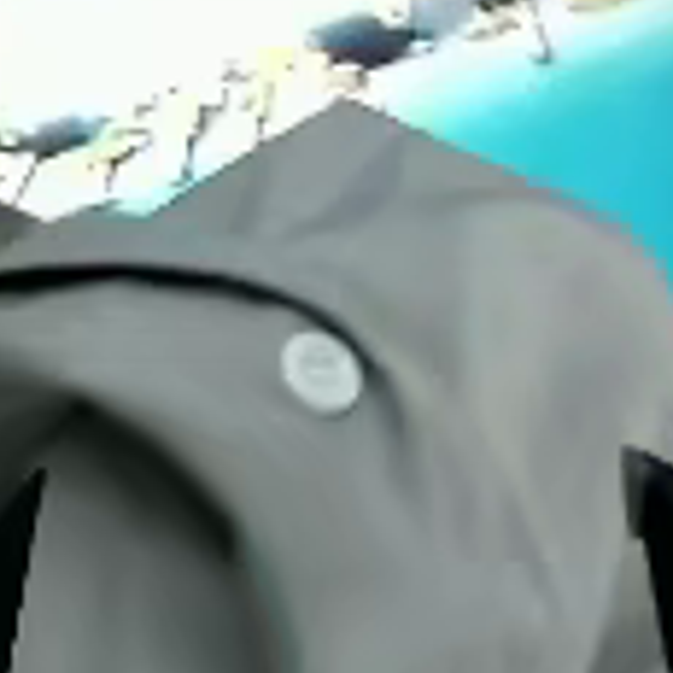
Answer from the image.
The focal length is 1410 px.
Operator: what depth is point 547,166 at
Robot: approx. 0.433 metres
Operator: From the camera's point of view, is point 213,55 more than 0.2 metres away?
Robot: yes
Operator: How far back from the lens is point 272,114?
Robot: approx. 0.424 metres
Operator: Point 570,119 is less than 0.3 metres from camera, true?
Robot: no
Operator: the depth at point 430,73?
Robot: approx. 0.433 metres
Operator: What depth would a depth sensor at the camera report for point 512,55?
Robot: approx. 0.438 metres
Operator: I'd like the distance from the camera to point 184,61.
Robot: approx. 0.423 metres
Operator: Measure how far point 547,166 and point 512,55 are from each other.
Robot: approx. 0.037 metres
